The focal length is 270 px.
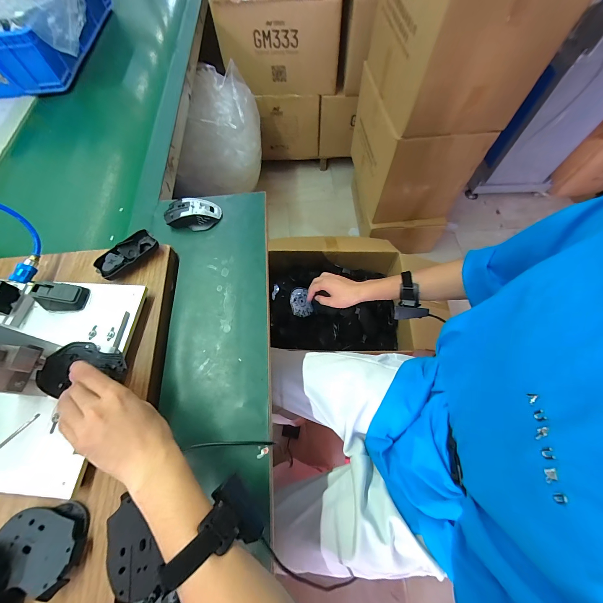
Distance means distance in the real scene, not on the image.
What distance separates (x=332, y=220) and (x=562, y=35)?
104.6 centimetres

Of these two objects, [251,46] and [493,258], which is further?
[251,46]

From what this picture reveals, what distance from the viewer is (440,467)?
448mm

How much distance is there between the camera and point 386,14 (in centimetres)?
75.9

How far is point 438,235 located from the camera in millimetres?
1368

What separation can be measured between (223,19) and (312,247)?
0.916 meters

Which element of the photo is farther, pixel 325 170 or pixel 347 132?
pixel 325 170

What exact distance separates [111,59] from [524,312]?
1.452m

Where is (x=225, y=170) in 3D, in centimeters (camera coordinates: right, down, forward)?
(-30.8, -53.2, 108.9)

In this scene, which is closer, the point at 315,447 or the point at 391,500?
the point at 391,500

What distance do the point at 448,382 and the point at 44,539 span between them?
579mm

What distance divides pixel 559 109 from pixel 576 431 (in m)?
2.028

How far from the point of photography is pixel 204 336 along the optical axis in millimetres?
471

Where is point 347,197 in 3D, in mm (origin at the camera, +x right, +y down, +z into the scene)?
(269, -607, 1573)

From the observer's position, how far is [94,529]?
342 mm

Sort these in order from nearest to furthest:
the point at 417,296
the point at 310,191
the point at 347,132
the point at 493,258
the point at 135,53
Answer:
the point at 493,258 < the point at 417,296 < the point at 135,53 < the point at 347,132 < the point at 310,191

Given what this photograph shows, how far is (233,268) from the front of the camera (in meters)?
0.530

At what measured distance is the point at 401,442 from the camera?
52.8 cm

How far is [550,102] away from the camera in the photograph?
1.398 metres

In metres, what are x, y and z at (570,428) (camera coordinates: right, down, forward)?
(0.211, 0.100, 0.211)

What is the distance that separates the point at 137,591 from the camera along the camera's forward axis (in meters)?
0.323

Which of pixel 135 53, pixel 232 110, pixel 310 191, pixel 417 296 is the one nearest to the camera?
pixel 417 296

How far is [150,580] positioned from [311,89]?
1.706 m
